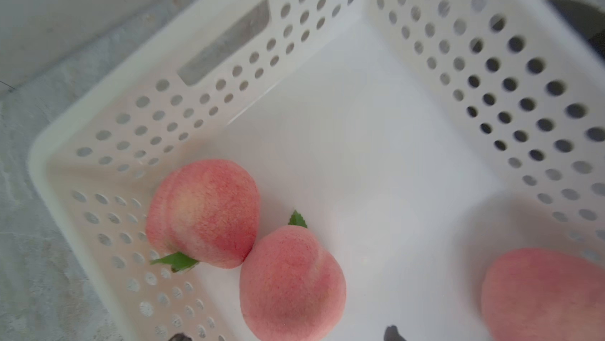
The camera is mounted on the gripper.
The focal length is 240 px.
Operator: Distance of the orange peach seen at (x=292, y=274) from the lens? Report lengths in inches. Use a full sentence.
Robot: Measured from the camera, the orange peach seen at (x=292, y=274) is 5.0 inches away.
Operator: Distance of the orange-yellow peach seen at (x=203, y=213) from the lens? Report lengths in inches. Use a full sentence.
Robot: Measured from the camera, the orange-yellow peach seen at (x=203, y=213) is 5.0 inches away.
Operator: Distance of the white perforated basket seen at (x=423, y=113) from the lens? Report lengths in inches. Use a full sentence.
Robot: Measured from the camera, the white perforated basket seen at (x=423, y=113) is 7.2 inches away.
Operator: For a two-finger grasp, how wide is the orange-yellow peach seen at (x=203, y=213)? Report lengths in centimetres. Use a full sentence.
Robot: To grasp the orange-yellow peach seen at (x=203, y=213), the gripper must open about 6.2 centimetres.
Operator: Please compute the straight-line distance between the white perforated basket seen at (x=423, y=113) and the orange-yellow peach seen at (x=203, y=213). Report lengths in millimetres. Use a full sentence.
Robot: The distance of the white perforated basket seen at (x=423, y=113) from the orange-yellow peach seen at (x=203, y=213) is about 172 millimetres.
